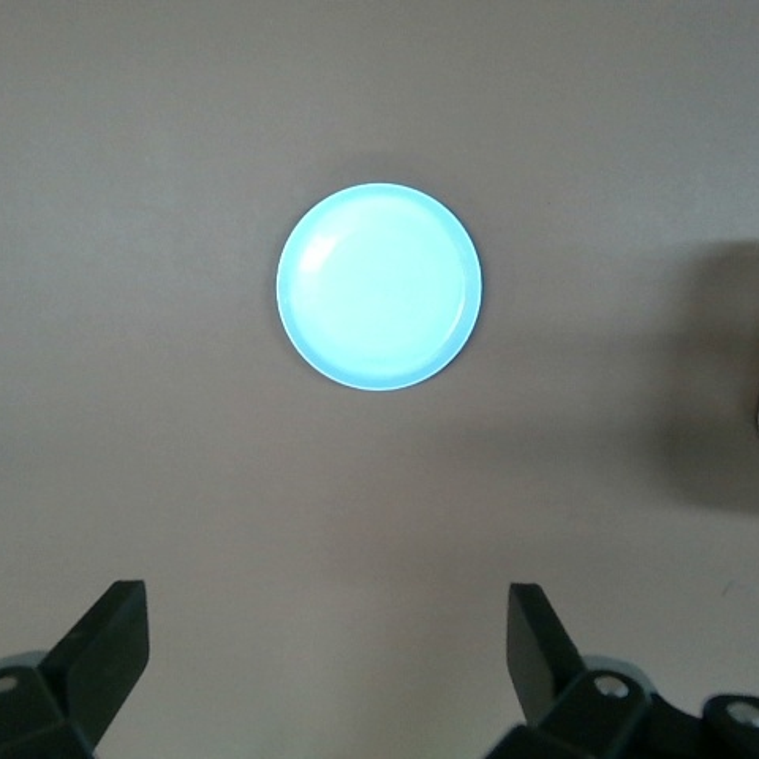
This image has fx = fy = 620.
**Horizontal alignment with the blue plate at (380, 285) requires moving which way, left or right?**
right

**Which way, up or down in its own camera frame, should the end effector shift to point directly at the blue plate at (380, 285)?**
up

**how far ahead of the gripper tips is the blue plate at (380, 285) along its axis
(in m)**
0.412

